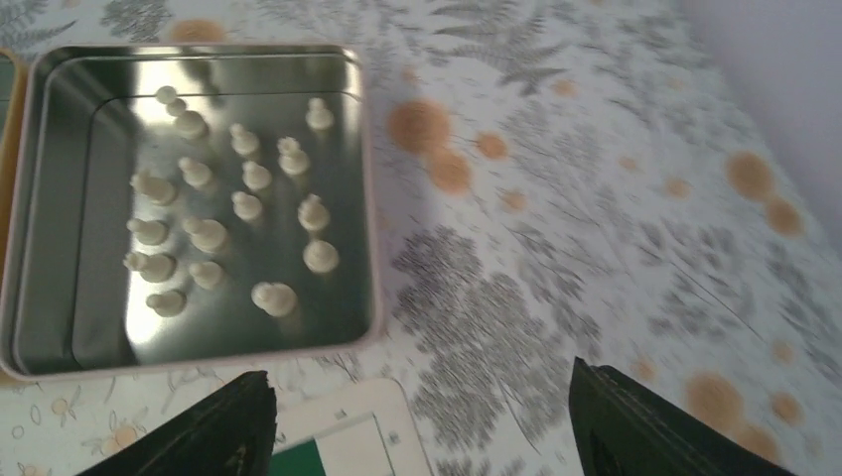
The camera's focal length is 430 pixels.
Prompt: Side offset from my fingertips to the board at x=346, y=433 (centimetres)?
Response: left by 5 cm

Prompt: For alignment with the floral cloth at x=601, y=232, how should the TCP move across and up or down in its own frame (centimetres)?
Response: right by 12 cm and down by 5 cm

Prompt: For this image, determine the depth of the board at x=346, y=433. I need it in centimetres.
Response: about 26 cm

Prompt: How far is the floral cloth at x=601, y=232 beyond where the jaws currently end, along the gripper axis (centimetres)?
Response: about 21 cm

